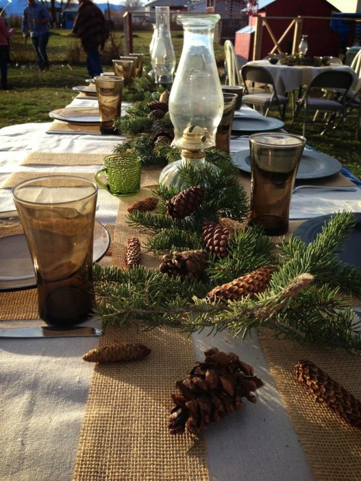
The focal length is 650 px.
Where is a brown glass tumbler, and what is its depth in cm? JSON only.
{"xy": [60, 244], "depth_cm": 56.7}
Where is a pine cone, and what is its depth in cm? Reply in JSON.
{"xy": [212, 392], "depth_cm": 50.6}
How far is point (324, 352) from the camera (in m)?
0.580
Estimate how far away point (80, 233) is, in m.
0.574
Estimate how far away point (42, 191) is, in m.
0.591
